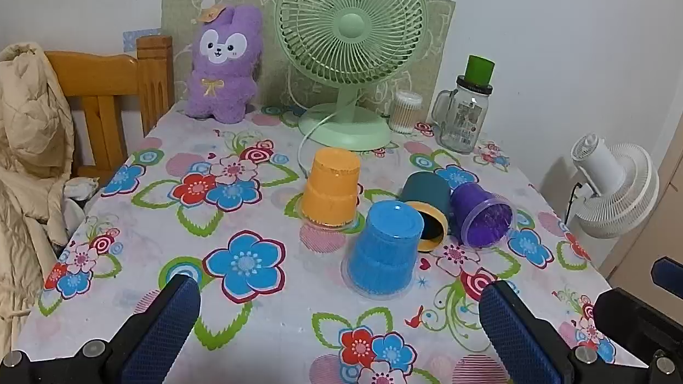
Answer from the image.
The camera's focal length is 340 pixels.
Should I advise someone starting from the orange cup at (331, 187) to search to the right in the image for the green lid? yes
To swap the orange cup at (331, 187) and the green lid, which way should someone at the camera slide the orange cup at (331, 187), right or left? right
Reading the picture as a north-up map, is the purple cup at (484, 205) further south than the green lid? yes
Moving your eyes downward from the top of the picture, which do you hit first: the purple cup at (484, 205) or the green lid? the green lid
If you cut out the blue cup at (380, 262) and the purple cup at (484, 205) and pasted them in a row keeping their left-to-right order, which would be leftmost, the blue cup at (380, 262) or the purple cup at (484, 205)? the blue cup
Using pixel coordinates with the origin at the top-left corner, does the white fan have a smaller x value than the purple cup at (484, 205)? no
